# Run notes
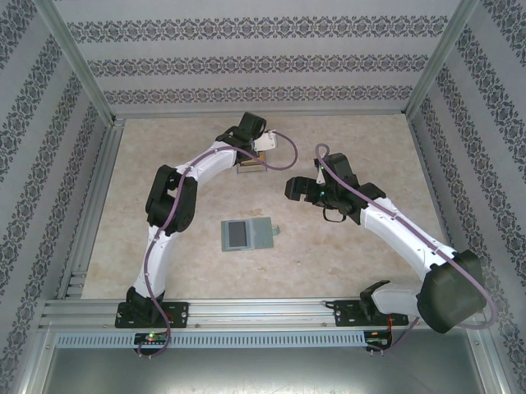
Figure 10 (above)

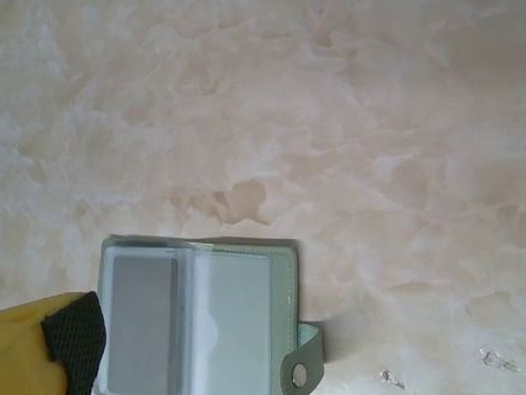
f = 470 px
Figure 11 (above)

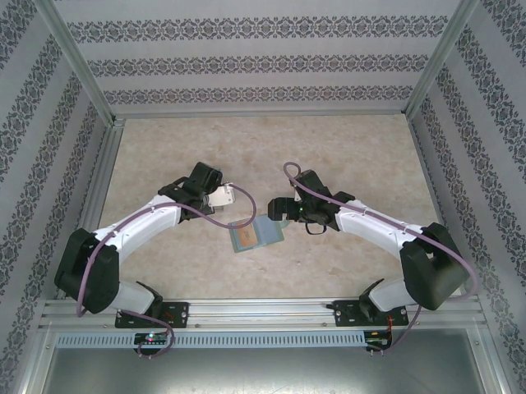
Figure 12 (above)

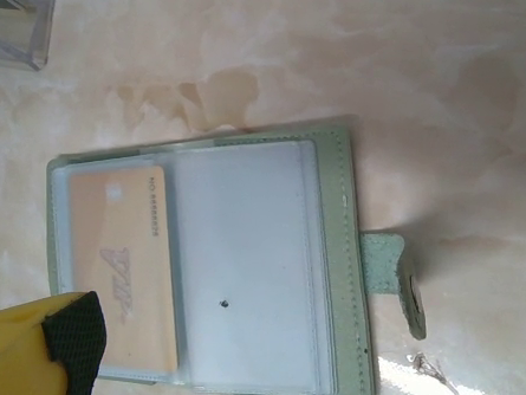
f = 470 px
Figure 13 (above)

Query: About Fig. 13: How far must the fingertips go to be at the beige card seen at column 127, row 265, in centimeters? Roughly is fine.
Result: 14
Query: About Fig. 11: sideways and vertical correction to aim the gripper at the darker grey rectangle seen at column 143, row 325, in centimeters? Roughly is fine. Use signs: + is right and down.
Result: -12, 16
